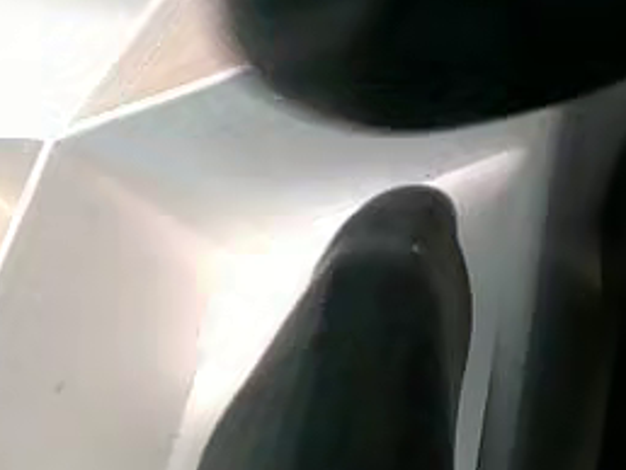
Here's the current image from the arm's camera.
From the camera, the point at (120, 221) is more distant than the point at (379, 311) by 2.9 centimeters.
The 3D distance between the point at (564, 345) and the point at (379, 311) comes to 2.1 centimeters.
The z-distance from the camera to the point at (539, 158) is 8.7 centimeters.
